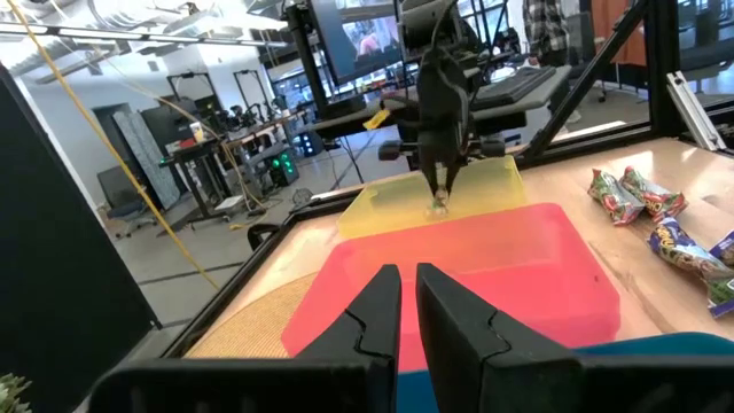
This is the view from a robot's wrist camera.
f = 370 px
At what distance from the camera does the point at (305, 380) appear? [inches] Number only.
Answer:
1.4
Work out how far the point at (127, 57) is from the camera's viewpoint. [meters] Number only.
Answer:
4.528
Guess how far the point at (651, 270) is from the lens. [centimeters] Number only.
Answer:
34.8
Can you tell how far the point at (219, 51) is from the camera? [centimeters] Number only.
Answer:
501.1
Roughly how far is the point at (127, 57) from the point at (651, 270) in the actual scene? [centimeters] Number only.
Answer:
563.9
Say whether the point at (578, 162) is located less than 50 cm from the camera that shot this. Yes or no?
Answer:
no
